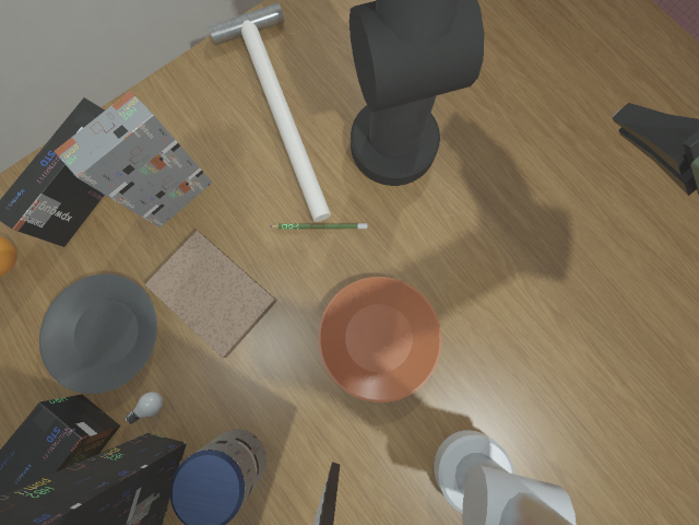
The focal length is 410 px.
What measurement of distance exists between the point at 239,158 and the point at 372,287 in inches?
10.54

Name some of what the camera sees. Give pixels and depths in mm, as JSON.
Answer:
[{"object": "can", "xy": [217, 479], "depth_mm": 402}, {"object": "pencil", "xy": [321, 225], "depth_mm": 559}, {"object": "hammer", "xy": [274, 95], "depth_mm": 579}, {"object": "plate", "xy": [98, 334], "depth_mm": 537}]

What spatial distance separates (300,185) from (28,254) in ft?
1.267

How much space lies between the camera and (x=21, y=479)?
437mm

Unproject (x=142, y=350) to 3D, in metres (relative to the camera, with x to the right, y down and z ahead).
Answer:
(-0.264, 0.112, 0.522)

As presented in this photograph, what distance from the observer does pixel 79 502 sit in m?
0.316

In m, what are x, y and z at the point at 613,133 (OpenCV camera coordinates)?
(0.380, -0.185, 0.590)

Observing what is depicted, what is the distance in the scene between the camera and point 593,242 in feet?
1.832

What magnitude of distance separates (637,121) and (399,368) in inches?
14.06

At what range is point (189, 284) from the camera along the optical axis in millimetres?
532

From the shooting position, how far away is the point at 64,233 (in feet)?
1.808

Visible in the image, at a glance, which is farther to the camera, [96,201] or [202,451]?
[96,201]

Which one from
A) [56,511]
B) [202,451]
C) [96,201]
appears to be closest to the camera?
[56,511]

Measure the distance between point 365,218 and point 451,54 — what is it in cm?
25.1

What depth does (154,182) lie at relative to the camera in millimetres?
487

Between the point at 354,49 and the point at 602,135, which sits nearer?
the point at 354,49

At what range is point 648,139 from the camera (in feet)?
0.974

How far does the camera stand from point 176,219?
57.1cm
